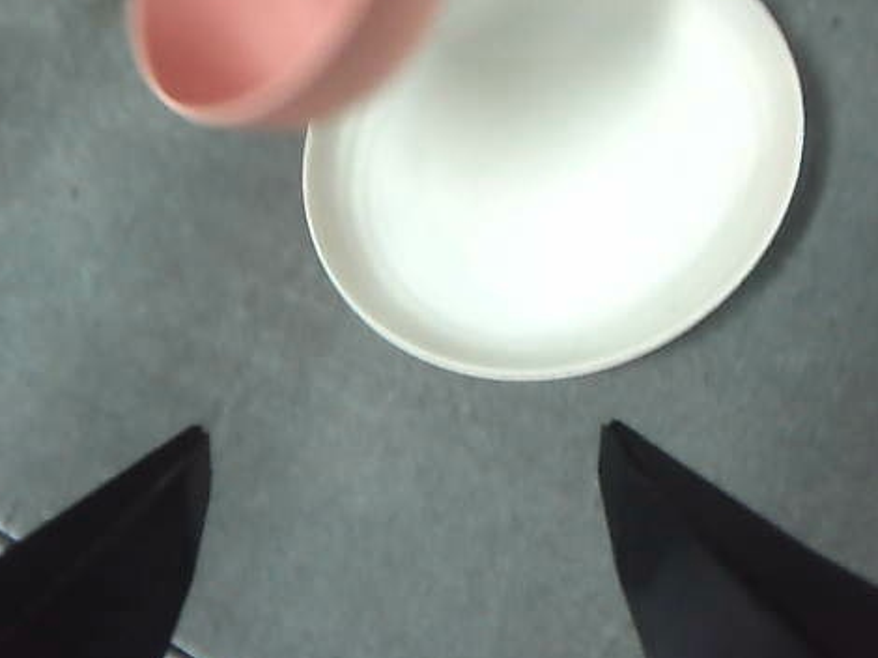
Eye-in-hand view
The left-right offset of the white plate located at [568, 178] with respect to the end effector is seven centimetres to the right.
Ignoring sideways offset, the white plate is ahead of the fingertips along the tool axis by twenty-four centimetres.
